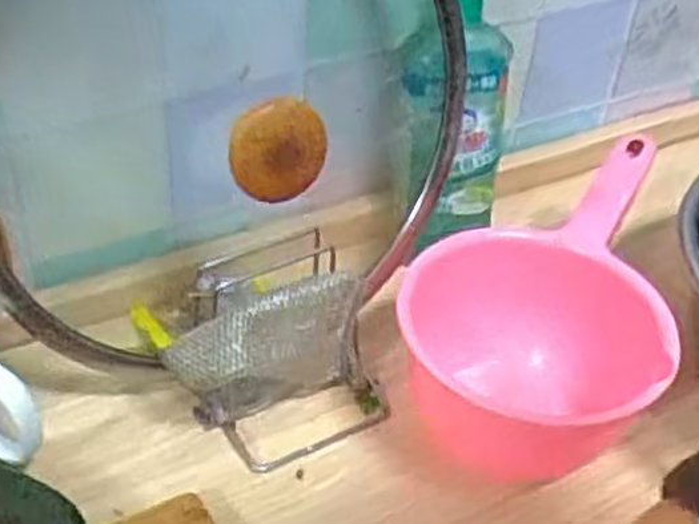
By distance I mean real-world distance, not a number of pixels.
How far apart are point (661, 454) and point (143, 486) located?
31.3cm

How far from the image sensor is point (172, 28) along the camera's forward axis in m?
0.555

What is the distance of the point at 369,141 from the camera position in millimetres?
661

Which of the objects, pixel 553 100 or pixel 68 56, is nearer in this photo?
pixel 68 56

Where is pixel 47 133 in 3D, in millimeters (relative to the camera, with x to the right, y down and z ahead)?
(-185, -79, 576)

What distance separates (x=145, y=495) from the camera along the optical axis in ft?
1.778

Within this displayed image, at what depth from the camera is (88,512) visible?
531 mm

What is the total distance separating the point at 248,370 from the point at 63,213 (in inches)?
7.27

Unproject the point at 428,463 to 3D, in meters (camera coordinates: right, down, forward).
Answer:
(0.048, 0.123, 0.582)

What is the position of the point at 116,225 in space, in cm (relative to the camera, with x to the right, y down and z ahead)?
(-15.7, -2.5, 63.3)

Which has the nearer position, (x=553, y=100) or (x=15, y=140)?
(x=15, y=140)

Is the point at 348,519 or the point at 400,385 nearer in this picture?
the point at 348,519

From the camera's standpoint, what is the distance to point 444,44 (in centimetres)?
63.3

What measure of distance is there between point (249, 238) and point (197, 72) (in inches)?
5.48

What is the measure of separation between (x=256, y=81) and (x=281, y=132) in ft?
0.441

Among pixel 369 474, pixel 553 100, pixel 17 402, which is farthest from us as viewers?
pixel 553 100

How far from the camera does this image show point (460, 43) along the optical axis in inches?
25.11

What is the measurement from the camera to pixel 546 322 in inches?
23.61

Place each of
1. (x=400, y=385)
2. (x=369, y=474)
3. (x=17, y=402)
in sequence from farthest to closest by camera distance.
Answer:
(x=400, y=385) > (x=369, y=474) > (x=17, y=402)

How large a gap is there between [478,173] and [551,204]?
13.8cm

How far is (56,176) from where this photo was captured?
59.8cm

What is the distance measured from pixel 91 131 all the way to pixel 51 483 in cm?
21.3

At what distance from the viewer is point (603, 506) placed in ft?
1.824
